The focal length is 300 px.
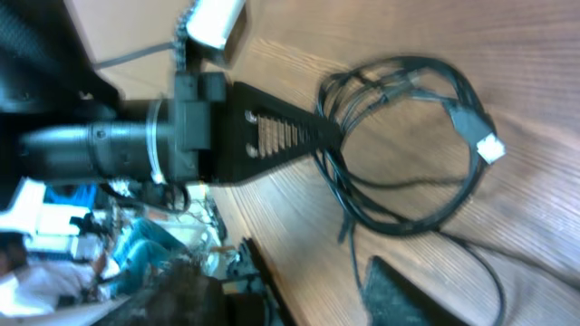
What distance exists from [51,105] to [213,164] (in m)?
0.092

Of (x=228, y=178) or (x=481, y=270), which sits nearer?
(x=228, y=178)

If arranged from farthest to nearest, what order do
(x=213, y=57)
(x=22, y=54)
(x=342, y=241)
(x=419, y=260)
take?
(x=342, y=241)
(x=419, y=260)
(x=213, y=57)
(x=22, y=54)

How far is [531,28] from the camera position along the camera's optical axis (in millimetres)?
265

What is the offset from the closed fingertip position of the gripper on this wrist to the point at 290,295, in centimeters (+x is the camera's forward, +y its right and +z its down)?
(36.0, 0.5, 17.3)

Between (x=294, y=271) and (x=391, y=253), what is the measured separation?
178 mm

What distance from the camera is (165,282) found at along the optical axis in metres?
0.070

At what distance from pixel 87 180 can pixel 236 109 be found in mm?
108

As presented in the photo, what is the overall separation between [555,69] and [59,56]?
0.355m

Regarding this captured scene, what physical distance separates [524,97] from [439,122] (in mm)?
76

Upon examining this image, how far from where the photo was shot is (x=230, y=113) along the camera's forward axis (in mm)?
176

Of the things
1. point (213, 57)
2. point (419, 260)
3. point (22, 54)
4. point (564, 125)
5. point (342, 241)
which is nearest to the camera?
point (22, 54)

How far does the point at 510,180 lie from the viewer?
0.253m

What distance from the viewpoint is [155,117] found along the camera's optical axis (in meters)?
0.179

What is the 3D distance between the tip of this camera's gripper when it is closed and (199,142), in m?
0.091

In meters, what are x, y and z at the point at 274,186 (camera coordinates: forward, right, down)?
(0.556, -0.025, 0.047)

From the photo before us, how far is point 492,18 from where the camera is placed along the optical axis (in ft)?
0.967

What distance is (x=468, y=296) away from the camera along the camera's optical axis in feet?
0.854

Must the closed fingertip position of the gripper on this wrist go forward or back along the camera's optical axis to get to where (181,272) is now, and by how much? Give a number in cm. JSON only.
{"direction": "back", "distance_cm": 1.8}

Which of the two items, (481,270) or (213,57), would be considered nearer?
(213,57)

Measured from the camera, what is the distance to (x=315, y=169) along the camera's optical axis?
0.469 m

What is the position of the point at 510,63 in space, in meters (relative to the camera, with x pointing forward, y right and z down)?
(0.272, 0.208, -0.091)

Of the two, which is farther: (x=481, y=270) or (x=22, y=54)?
(x=481, y=270)

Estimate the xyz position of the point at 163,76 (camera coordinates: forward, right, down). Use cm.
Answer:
(76.5, -32.4, -22.2)

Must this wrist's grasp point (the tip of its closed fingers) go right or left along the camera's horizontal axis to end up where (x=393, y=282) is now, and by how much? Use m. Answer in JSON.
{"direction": "right", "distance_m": 0.027}

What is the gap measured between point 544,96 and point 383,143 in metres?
0.161

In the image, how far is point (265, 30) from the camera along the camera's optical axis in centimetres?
75.1
